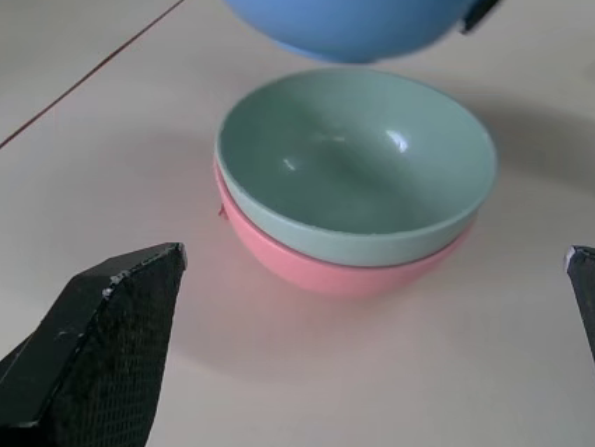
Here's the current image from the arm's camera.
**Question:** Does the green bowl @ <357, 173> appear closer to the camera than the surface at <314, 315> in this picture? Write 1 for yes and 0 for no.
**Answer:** 0

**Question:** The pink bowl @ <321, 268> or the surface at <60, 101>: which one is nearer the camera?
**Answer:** Looks like the pink bowl @ <321, 268>.

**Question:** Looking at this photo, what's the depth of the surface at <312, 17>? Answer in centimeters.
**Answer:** The camera is 22.4 centimeters from the surface at <312, 17>.

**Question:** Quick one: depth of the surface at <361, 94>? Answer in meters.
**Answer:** I'd estimate 0.306 meters.

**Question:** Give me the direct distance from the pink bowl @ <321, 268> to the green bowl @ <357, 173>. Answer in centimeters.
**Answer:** Best guess: 9.8 centimeters.

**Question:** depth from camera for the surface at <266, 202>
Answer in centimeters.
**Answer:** I'd estimate 29.2 centimeters.

